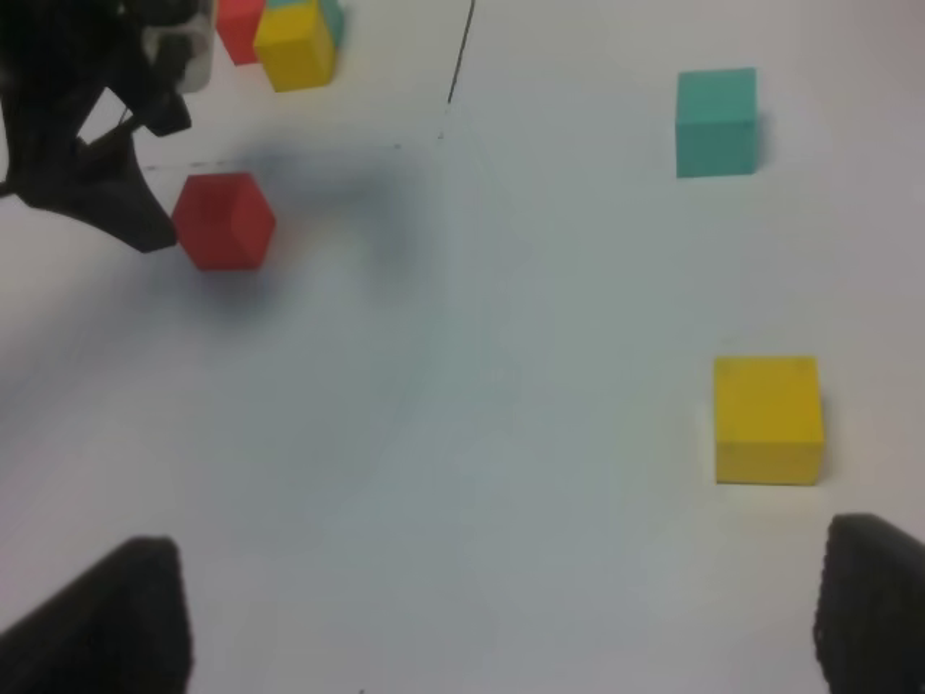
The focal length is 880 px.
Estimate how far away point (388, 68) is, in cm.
56.8
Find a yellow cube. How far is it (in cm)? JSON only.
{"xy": [769, 418], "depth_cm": 33.6}
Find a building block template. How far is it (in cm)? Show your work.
Position in the image: (281, 29)
Edges: (257, 52), (331, 40)
Apparent size = sqrt((331 - 257)^2 + (52 - 40)^2) = 75 px
Real size: about 4.8 cm
Distance = focal length * real size / apparent size = 880 * 4.8 / 75 = 56.3 cm
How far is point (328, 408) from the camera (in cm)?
41.4
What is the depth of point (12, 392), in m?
0.451
